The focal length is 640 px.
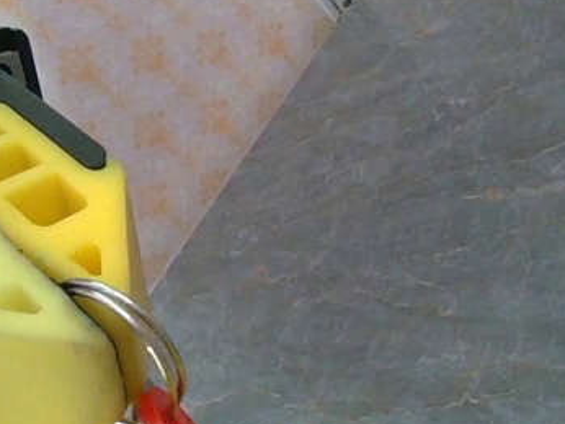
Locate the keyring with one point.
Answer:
(134,340)

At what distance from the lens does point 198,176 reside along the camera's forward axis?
0.87 m

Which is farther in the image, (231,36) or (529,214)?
(231,36)

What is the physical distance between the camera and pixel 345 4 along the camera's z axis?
0.94m

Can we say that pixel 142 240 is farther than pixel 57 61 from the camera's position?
Yes

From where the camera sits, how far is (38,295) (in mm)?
80

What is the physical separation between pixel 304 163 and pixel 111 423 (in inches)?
24.60

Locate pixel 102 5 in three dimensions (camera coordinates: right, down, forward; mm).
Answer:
(-221, -253, 765)

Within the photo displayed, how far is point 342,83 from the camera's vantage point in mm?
754

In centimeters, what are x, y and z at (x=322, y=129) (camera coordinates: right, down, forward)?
(4.3, -9.2, 72.2)

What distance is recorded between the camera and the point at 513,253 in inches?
17.69

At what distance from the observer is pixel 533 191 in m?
0.47

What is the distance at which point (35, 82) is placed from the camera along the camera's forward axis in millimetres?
157

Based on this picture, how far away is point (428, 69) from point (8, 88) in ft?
1.92

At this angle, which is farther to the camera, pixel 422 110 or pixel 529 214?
pixel 422 110

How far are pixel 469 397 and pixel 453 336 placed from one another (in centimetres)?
4.7

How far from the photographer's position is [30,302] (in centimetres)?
8.0

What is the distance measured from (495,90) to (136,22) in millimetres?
451
